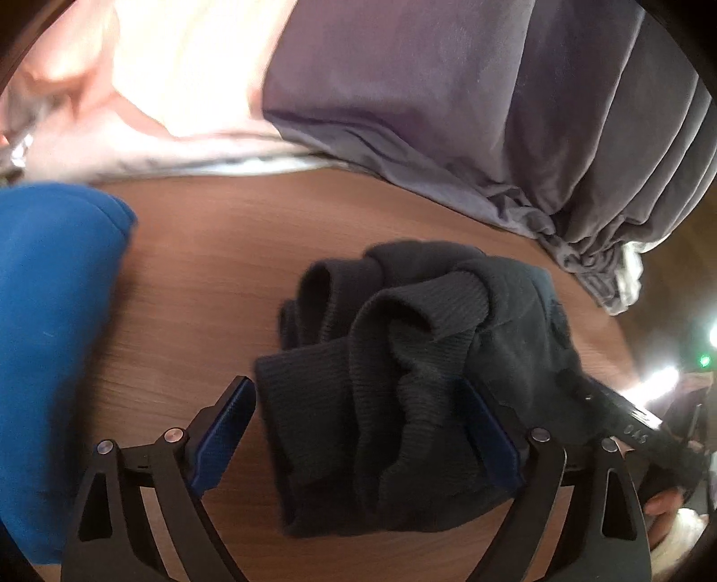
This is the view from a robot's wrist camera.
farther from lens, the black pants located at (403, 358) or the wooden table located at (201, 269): The wooden table
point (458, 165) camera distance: 350 mm
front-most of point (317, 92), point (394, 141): Point (317, 92)
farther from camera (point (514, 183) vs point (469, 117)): Point (514, 183)
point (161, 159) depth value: 208 mm
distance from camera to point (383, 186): 323 mm
